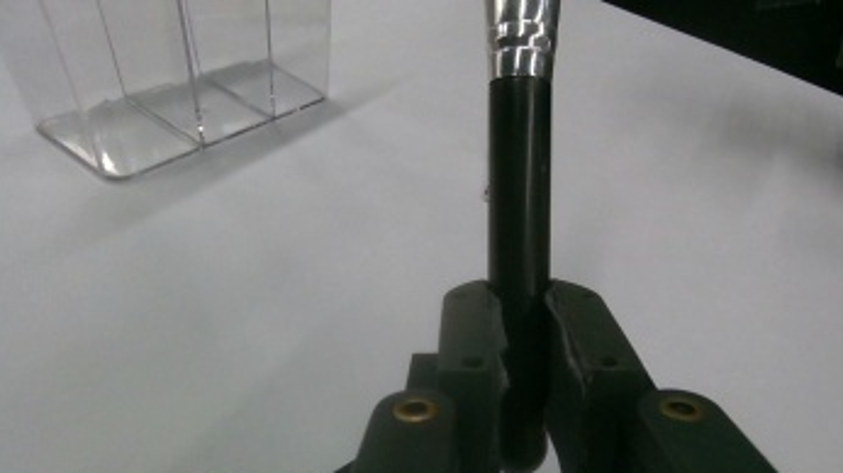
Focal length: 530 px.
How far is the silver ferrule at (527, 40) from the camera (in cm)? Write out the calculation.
Actual span ≈ 1.1 cm
Edge pixels: (488, 40), (554, 40)
Span in pixels = 554 - 488 = 66 px
Depth = focal length * actual span / span in pixels = 530 * 1.1 / 66 = 8.8 cm
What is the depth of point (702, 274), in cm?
25.9
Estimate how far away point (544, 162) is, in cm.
8.8
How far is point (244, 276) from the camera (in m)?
0.199
